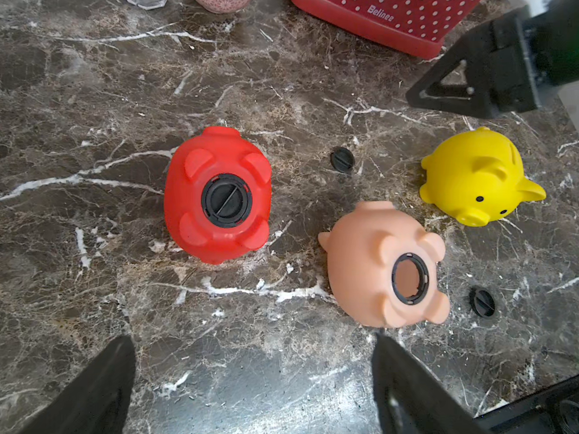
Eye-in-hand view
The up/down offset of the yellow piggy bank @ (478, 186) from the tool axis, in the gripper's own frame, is 2.8 inches down.
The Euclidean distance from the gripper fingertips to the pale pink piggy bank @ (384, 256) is 8.3 inches.
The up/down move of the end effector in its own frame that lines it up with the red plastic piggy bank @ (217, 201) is 1.5 inches down.
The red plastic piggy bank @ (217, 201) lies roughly 6.5 inches from the fingertips.
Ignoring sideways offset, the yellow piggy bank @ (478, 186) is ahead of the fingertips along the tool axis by 9.9 inches.
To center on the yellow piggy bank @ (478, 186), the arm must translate right.
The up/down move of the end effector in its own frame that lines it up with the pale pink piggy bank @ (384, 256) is 3.4 inches down.
